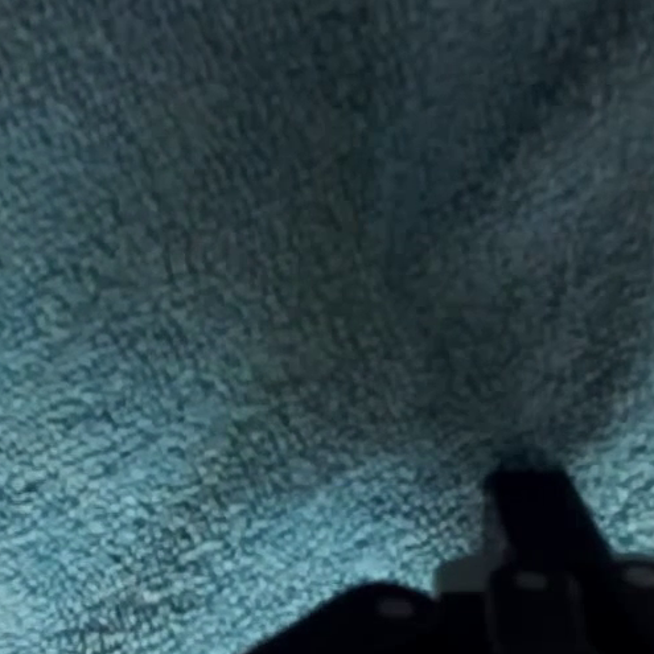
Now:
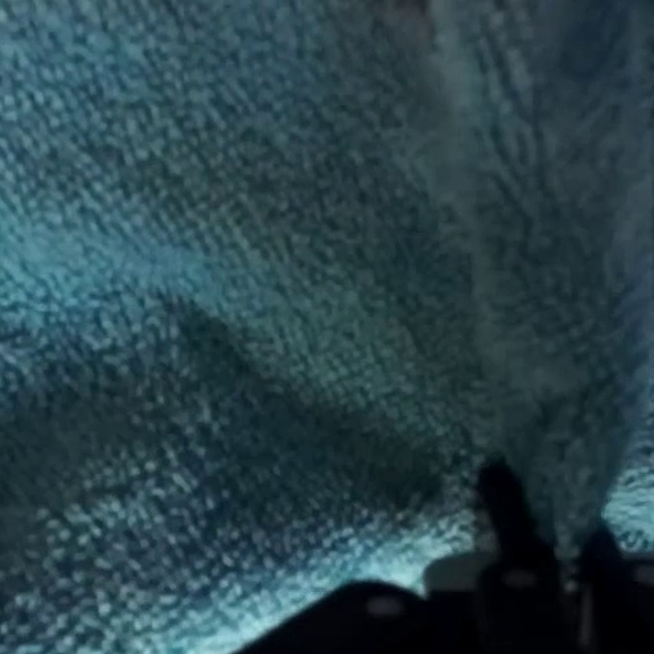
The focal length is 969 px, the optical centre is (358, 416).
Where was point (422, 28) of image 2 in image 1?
out of view
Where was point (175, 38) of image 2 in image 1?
out of view
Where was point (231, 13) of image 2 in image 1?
out of view
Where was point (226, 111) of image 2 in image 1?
out of view
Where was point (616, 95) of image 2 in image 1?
out of view
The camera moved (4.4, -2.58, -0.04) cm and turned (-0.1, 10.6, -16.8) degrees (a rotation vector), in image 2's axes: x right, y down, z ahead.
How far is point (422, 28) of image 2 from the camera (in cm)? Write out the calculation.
In image 1: out of view, so can't triangulate
Estimated depth: about 13.5 cm
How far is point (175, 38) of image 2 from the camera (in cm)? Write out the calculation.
In image 1: out of view, so can't triangulate
Estimated depth: about 13.5 cm
